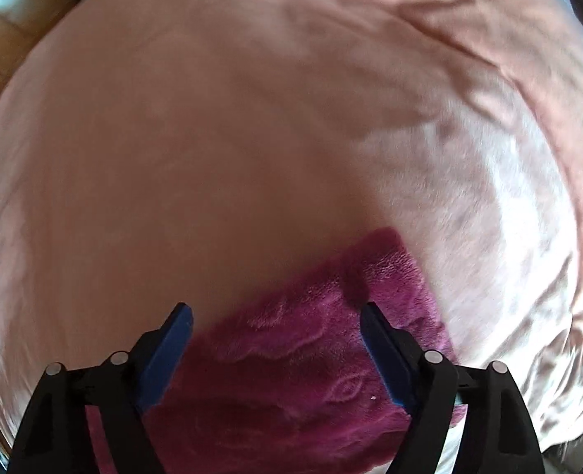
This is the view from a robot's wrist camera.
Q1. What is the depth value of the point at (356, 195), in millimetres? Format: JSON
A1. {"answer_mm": 162}

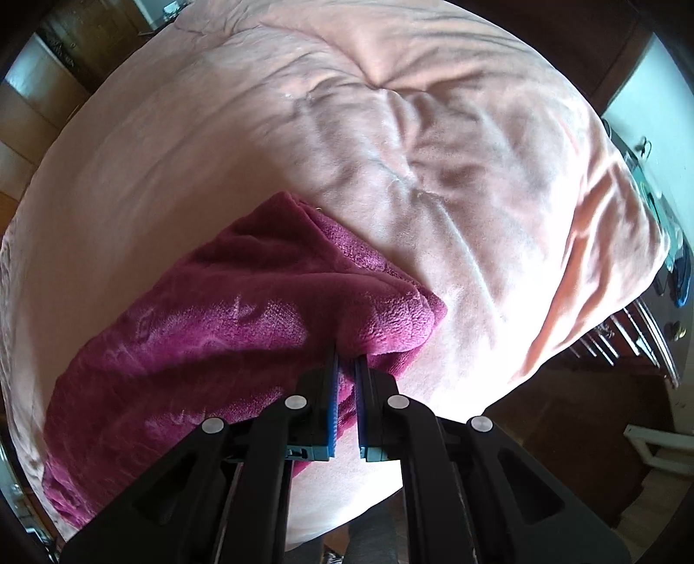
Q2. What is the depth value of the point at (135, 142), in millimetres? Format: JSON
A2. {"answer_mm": 270}

